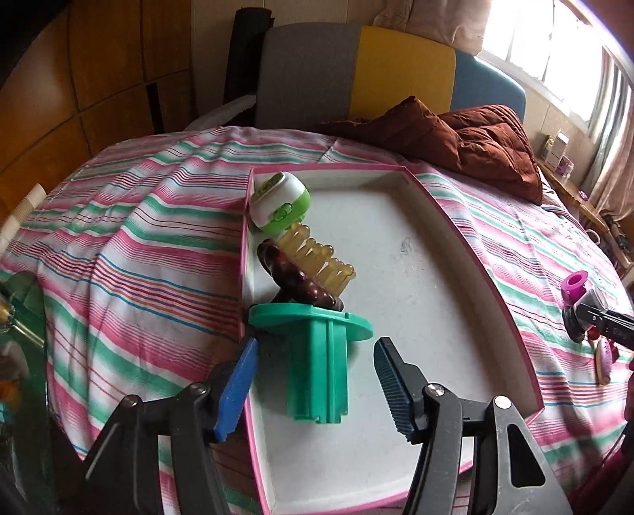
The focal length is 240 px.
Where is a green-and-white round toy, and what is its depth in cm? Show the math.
Position in the image: (282, 201)
Endpoints: (254, 223), (304, 185)
Apparent size = √((304 − 254)² + (223 − 185)²) = 63 px
True size ≈ 4.9 cm
Depth = focal length × true size / apparent size = 240 × 4.9 / 63 = 18.7 cm
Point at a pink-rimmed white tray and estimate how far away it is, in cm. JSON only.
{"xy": [423, 290], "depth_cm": 18.6}
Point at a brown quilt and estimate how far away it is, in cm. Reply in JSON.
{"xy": [483, 144], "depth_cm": 34.3}
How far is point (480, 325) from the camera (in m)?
0.166
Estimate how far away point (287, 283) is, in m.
0.121
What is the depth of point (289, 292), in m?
0.125
